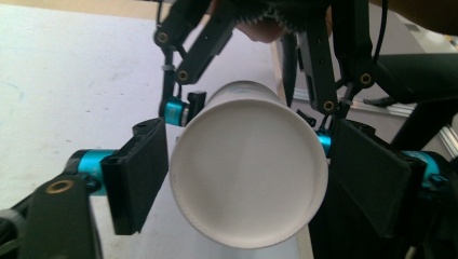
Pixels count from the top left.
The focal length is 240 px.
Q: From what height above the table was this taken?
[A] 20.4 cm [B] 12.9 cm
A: [A] 20.4 cm
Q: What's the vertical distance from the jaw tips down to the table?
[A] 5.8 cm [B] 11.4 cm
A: [B] 11.4 cm
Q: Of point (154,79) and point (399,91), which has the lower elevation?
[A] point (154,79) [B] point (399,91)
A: [A] point (154,79)
